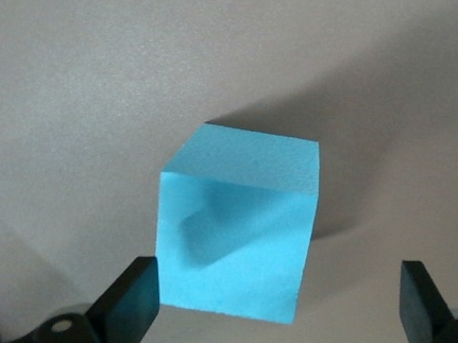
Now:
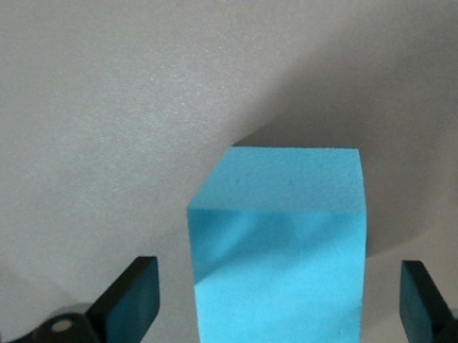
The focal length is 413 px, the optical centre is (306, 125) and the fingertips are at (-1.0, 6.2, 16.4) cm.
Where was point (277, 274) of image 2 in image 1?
[232, 239]
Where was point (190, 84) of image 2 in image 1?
[175, 60]
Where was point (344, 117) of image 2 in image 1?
[310, 112]
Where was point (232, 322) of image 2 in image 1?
[186, 278]
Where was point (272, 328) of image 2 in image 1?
[220, 288]
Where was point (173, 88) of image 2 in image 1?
[158, 61]
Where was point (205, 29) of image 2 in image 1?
[197, 12]
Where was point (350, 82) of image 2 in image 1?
[320, 81]
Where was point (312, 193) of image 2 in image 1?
[274, 174]
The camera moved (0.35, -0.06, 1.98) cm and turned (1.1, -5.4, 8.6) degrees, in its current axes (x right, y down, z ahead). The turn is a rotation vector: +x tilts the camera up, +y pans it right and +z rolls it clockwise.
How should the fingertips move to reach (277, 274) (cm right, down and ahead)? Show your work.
In image 1: (232, 239)
Lens distortion: small
Without the rotation = (232, 239) rotated by (-1.1, 5.4, -8.6) degrees = (289, 253)
Disparity in y = 253 − 274 = -21 px
Pixels from centre = 253 − 125 = 128 px
Depth = (focal length × move down − pixels from centre × move ahead) / disparity = (413 × (-0.06) − 128 × 1.98) / (-21) = (-24.78 − 253.44) / (-21) = -278.22 / (-21) = 13.2 cm
Right of the camera = (x − centre x) × depth / focal length = (277 − 306) × 13.2 / 413 = -0.9 cm
Down from the camera = (y − centre y) × depth / focal length = (274 − 125) × 13.2 / 413 = 4.8 cm
From the fingertips = (right, down, depth) − fingertips = (-0.9, 4.8, 13.2) − (-1.0, 6.2, 16.4) = (0.1, -1.4, -3.2) cm
If I closed now, would that point be between the fingertips? maybe
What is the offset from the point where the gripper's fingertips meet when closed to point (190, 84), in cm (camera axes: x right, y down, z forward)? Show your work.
In image 1: (175, 60)
Lens distortion: small
Without the rotation = (175, 60) rotated by (-1.1, 5.4, -8.6) degrees = (209, 87)
Disparity in x = 209 − 190 = 19 px
Pixels from centre = 209 − 306 = -97 px
Depth = (focal length × move right − pixels from centre × move ahead) / disparity = (413 × 0.35 − (-97) × 1.98) / 19 = (144.55 − (-192.06)) / 19 = 336.61 / 19 = 17.7 cm
Right of the camera = (x − centre x) × depth / focal length = (190 − 306) × 17.7 / 413 = -5.0 cm
Down from the camera = (y − centre y) × depth / focal length = (84 − 125) × 17.7 / 413 = -1.8 cm
From the fingertips = (right, down, depth) − fingertips = (-5.0, -1.8, 17.7) − (-1.0, 6.2, 16.4) = (-4.0, -8.0, 1.3) cm
If I closed now, would that point be between the fingertips? no
